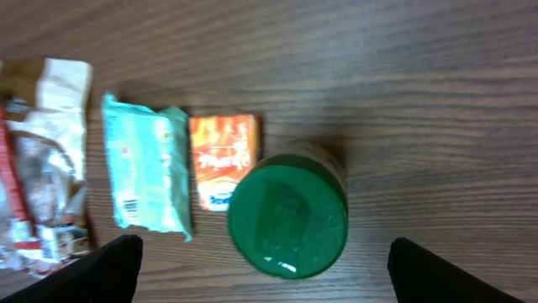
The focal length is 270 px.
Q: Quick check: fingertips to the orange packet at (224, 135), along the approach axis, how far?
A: 4.7 inches.
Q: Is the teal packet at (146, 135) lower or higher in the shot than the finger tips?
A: Higher.
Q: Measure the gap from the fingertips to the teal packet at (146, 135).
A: 6.4 inches.
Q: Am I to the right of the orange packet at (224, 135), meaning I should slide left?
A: Yes.
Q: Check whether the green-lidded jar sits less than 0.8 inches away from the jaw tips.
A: No.
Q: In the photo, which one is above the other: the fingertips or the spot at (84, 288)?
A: The fingertips.
